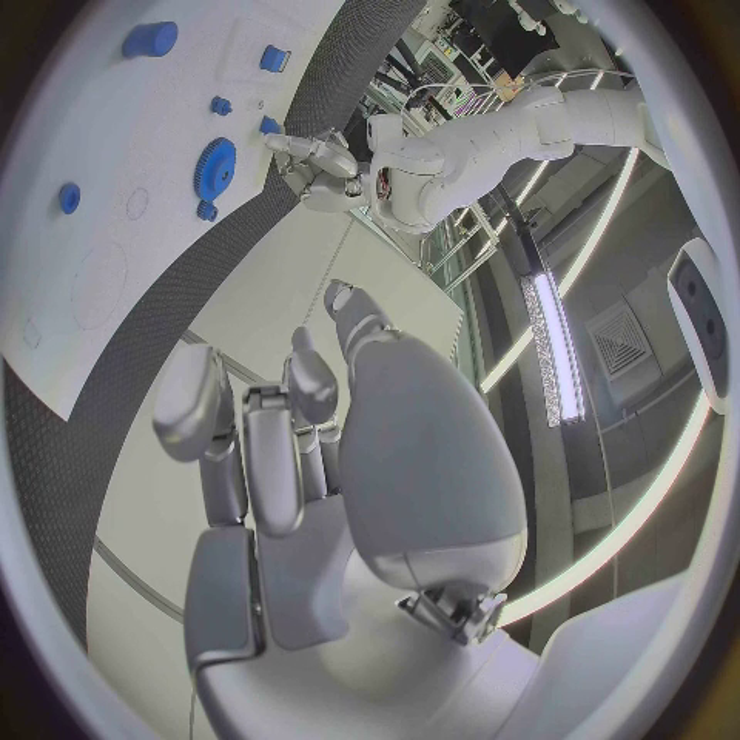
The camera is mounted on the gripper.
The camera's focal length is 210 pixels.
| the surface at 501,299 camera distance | 2.50 metres |
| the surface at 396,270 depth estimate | 1.28 metres |
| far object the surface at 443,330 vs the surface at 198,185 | the surface at 443,330 |
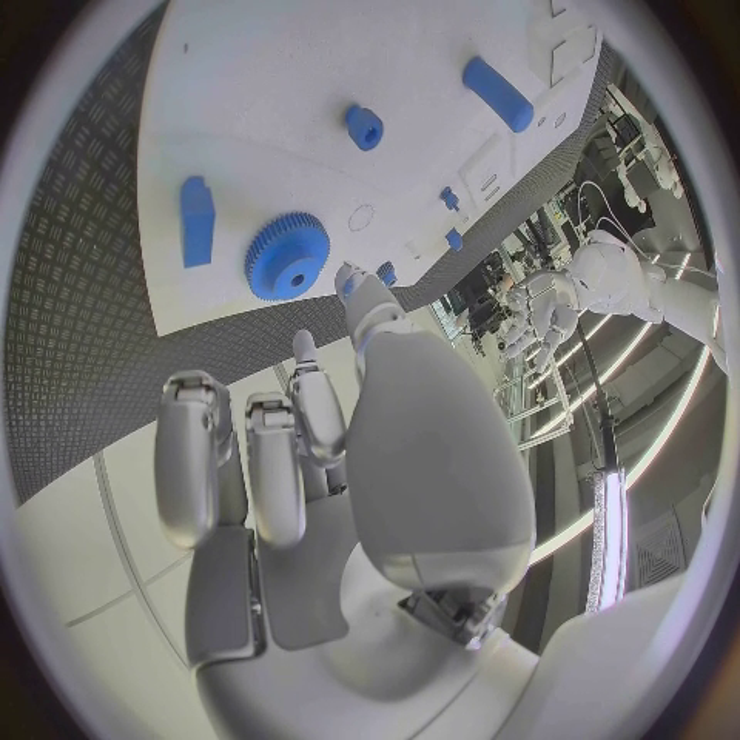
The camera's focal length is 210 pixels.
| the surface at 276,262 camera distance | 0.12 metres |
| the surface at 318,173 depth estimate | 0.10 metres |
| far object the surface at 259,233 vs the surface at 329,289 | the surface at 329,289 |
